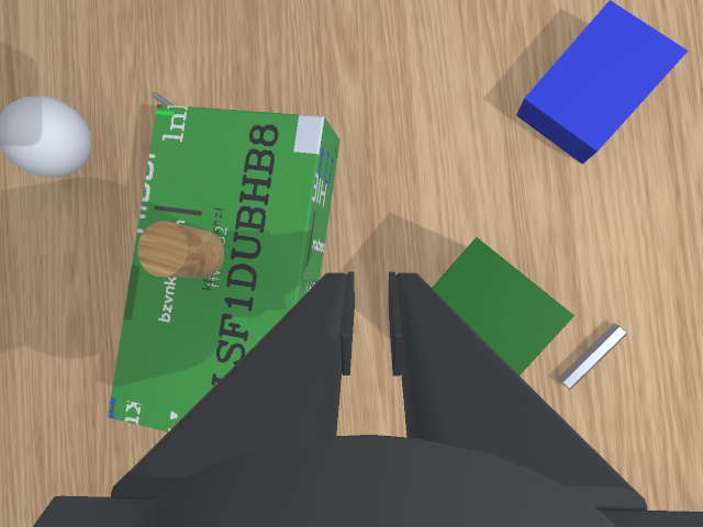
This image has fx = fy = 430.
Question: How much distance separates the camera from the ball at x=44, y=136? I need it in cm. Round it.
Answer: That's 21 centimetres.

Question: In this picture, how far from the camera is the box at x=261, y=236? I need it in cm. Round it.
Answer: Looks like 18 centimetres.

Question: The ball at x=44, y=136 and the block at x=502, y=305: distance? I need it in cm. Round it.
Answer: It's about 22 centimetres.

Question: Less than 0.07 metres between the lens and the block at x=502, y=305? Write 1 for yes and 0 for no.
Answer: 0

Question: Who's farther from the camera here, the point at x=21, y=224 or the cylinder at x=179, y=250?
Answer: The point at x=21, y=224, by depth.

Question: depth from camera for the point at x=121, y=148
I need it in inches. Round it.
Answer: Approximately 9 inches.

